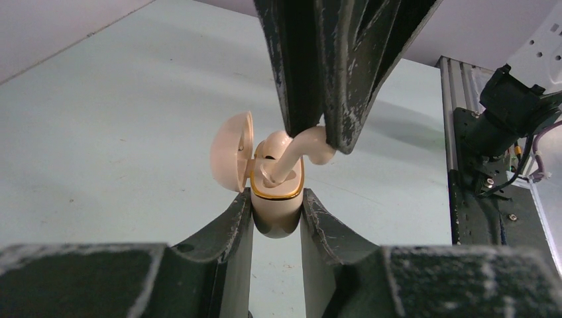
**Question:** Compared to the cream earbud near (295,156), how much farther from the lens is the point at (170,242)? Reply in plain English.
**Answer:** The point at (170,242) sits 20.6 cm further back.

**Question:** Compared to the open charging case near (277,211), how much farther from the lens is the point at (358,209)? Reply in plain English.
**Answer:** The point at (358,209) sits 26.2 cm further back.

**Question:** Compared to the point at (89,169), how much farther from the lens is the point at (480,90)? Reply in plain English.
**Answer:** The point at (480,90) sits 25.0 cm further back.

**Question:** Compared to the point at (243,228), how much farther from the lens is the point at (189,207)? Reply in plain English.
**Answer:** The point at (189,207) sits 25.0 cm further back.

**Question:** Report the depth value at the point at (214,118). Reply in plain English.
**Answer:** Approximately 45.4 cm.

